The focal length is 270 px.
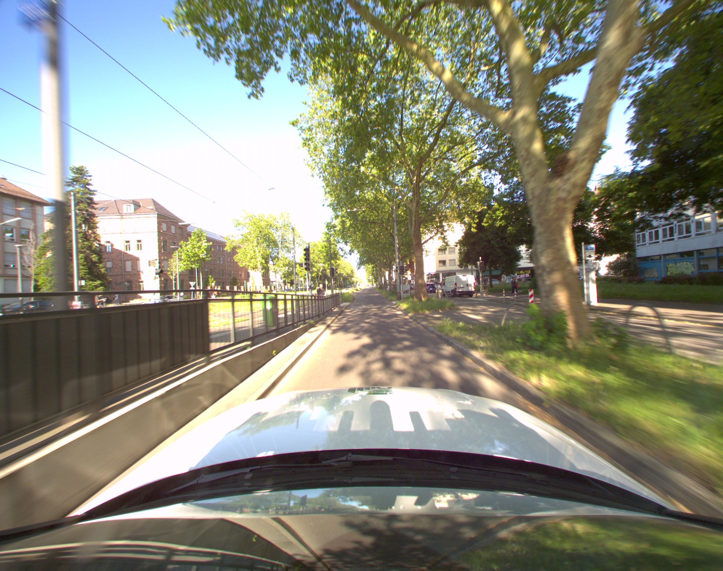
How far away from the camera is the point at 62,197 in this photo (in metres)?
2.16

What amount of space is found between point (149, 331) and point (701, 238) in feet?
153

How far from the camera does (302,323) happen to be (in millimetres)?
8972

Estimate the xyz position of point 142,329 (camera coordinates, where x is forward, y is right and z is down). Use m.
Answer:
(2.55, -2.12, 0.43)

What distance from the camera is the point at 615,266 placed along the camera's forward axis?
4170 centimetres

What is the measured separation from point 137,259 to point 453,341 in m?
63.3

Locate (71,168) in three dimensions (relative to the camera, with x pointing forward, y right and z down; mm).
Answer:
(2138, -2332, -901)

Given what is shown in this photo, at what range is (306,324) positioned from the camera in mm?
9260

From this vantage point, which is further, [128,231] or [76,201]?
[128,231]

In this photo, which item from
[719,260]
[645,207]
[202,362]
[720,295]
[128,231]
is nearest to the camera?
[202,362]

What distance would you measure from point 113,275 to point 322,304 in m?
58.6

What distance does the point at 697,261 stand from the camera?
29685 mm

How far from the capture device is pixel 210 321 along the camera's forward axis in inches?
143

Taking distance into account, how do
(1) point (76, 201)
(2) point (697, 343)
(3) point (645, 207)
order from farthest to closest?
(3) point (645, 207)
(2) point (697, 343)
(1) point (76, 201)

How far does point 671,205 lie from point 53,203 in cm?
2099

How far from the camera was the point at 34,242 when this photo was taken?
3576 cm

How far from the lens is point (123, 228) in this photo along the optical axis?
2002 inches

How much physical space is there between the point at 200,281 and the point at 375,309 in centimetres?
7055

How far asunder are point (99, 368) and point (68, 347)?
328 mm

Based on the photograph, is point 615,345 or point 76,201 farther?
point 615,345

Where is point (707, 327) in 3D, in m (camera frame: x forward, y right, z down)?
(8.04, 10.13, 1.27)

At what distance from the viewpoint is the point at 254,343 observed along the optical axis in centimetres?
503

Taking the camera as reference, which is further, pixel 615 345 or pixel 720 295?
pixel 720 295
